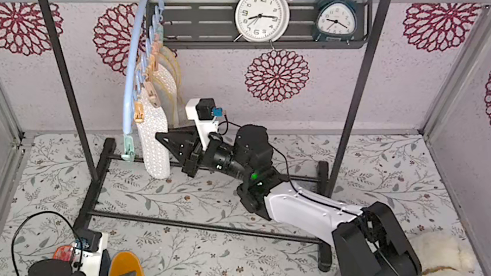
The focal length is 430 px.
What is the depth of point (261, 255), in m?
0.993
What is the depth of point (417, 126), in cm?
127.1
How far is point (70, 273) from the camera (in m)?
0.579
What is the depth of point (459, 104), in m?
1.153
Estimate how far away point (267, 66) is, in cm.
112.7
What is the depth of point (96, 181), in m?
1.102
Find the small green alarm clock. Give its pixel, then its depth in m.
(337, 20), 0.915 m
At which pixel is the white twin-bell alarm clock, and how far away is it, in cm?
(262, 11), 89.1 cm
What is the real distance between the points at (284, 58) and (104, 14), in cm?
45.3
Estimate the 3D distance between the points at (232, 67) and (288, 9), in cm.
25.0
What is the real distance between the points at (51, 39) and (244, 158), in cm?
40.9
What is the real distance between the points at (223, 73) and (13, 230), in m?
0.651
